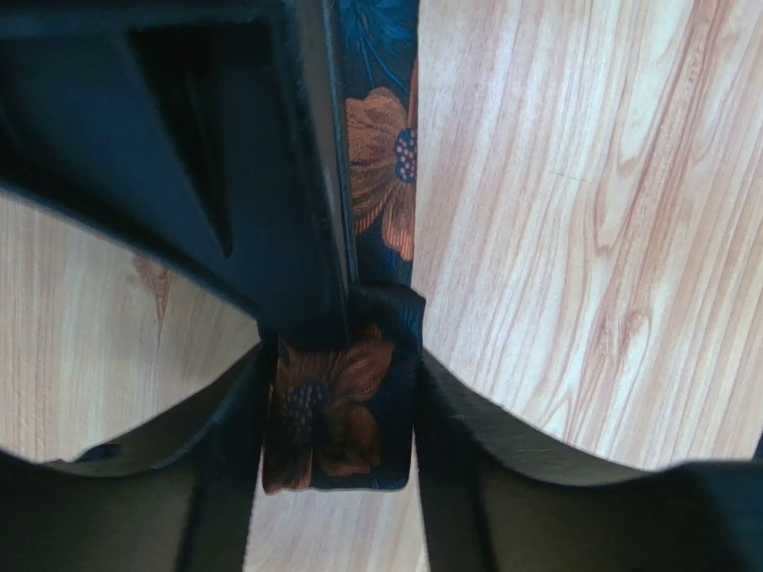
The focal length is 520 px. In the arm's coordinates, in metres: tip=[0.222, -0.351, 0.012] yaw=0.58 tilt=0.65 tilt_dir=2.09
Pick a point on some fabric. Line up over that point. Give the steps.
Fabric: at (343, 390)
Where the gripper would land: (339, 357)
Offset right in the image ≈ 0.000 m
Offset up in the image ≈ 0.004 m
Image right, in the arm's axes = (cos(yaw), sin(yaw)) = (cos(0.58), sin(0.58)) = (0.836, 0.548)
Image up, in the arm's axes = (-sin(yaw), cos(yaw)) = (-0.548, 0.836)
Move = offset right × image right + offset up × image up = 0.000 × (0.836, 0.548) + 0.004 × (-0.548, 0.836) = (-0.002, 0.003) m
New position = tip + move = (0.222, -0.351) + (-0.002, 0.003) = (0.220, -0.348) m
Distance to move = √((-0.002)² + 0.003²) = 0.004 m
Lined up before moving (within 0.02 m)? 0.004 < 0.02, so yes
